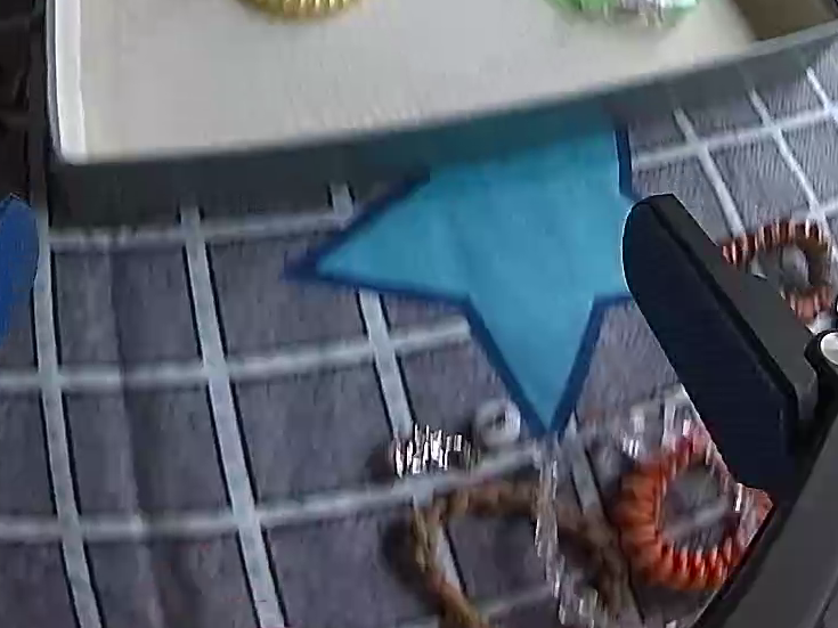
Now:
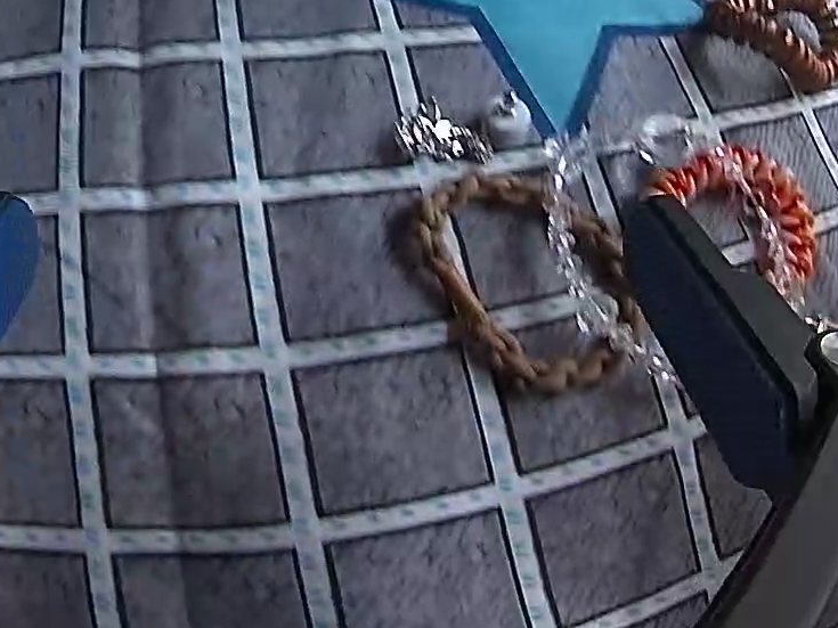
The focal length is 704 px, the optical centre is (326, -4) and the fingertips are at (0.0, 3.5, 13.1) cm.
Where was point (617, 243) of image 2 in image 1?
[598, 532]
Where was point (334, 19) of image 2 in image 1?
[319, 326]
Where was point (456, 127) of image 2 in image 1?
[447, 437]
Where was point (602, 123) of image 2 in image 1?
[590, 414]
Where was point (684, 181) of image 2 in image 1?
[666, 466]
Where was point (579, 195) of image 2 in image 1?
[565, 493]
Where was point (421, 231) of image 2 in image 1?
[414, 548]
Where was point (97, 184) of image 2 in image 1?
[94, 510]
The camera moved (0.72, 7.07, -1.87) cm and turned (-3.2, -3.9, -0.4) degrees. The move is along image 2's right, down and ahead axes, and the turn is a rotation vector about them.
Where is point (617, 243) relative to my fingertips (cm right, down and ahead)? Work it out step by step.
Same point in image 1: (598, 532)
Lens distortion: too large to triangulate
Depth by eye ~ 15.2 cm
Right of the camera ~ 7.0 cm
Down from the camera ~ 6.0 cm
From the fingertips = (right, down, depth) - fingertips = (7.0, 6.0, 15.2) - (0.0, 3.5, 13.1) = (7.0, 2.5, 2.1) cm
Is that point where the fingertips would close? no
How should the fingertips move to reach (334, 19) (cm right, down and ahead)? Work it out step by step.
Same point in image 1: (319, 326)
Lens distortion: too large to triangulate
Depth by eye ~ 19.4 cm
Right of the camera = (x - centre x) * depth / focal length = (334 - 326) * 19.4 / 704 = 0.2 cm
Down from the camera = (y - centre y) * depth / focal length = (19 - (-4)) * 19.4 / 704 = 0.6 cm
From the fingertips = (right, down, depth) - fingertips = (0.2, 0.6, 19.4) - (0.0, 3.5, 13.1) = (0.2, -2.9, 6.3) cm
Is that point where the fingertips would close? no
